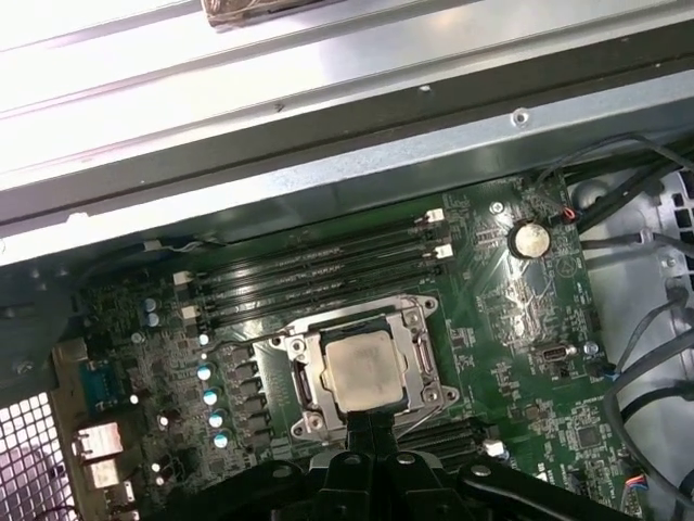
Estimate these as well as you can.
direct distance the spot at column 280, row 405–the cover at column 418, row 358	87 millimetres
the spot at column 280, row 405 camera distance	258 millimetres
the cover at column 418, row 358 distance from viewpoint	250 millimetres
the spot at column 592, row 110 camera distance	107 millimetres
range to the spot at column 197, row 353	259 millimetres
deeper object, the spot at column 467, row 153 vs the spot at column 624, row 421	The spot at column 624, row 421
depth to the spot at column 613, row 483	255 millimetres
